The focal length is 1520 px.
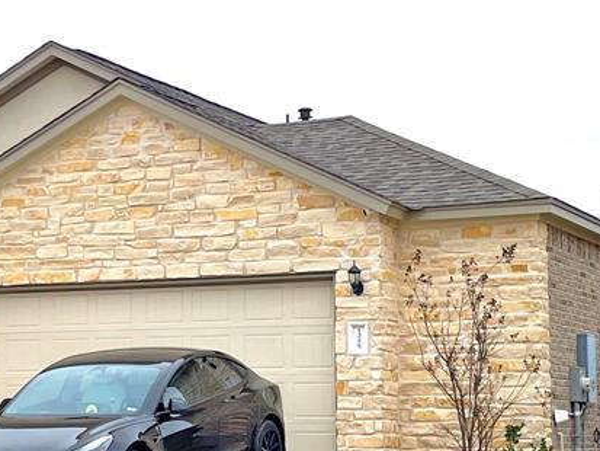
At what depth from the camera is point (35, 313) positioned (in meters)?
18.8

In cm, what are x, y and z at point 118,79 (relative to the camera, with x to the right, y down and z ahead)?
(-219, -177, 1827)

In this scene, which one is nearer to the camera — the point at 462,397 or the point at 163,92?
the point at 462,397

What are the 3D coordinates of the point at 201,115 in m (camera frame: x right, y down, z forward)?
(-1.18, -1.31, 18.14)

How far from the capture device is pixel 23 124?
2267 centimetres

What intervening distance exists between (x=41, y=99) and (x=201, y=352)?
8.54 metres

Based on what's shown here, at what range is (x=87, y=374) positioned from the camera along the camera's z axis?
48.0 feet

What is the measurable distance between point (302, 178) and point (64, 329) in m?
3.60

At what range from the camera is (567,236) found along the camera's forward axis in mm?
19062

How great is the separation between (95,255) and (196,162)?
1701mm

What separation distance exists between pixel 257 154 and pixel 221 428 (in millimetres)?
4017

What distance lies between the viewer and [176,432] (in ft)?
46.2

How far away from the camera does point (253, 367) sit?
17.9 metres

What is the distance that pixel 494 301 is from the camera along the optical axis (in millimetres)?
17623

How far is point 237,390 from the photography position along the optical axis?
15.6 meters

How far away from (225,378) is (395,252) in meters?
3.51

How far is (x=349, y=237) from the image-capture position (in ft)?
57.5

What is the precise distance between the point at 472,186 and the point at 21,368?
5944 mm

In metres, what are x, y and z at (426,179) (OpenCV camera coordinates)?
(1.53, -0.55, 18.85)
